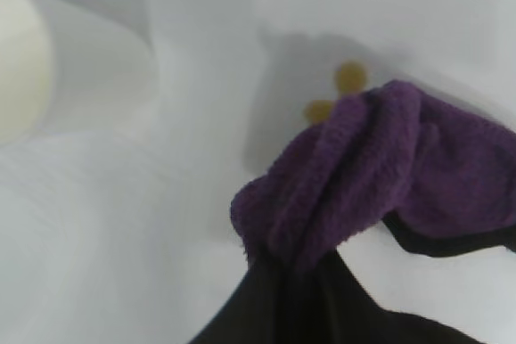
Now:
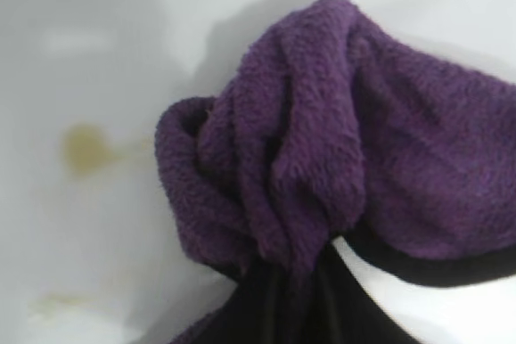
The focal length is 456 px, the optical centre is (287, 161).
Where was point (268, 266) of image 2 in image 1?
on the gripper
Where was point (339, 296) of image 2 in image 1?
on the gripper
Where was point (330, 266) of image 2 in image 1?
on the gripper
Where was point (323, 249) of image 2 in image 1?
on the gripper
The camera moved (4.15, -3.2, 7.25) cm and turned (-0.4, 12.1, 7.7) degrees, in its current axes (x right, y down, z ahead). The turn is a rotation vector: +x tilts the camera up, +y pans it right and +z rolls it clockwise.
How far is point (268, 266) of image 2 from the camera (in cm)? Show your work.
Match in image 1: it moves with the camera, so can't triangulate
Estimated depth ≈ 10.3 cm
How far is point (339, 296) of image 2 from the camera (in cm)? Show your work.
Match in image 1: it moves with the camera, so can't triangulate
Estimated depth ≈ 9.0 cm
